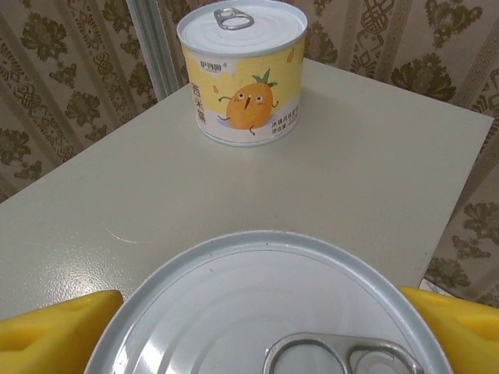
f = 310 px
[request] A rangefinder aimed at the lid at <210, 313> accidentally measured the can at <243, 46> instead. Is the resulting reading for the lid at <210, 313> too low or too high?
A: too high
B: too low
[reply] A: too high
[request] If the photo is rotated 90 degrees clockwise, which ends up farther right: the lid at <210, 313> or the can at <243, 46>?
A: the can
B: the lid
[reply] A: the can
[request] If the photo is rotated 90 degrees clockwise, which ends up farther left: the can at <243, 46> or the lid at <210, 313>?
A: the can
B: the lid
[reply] B: the lid
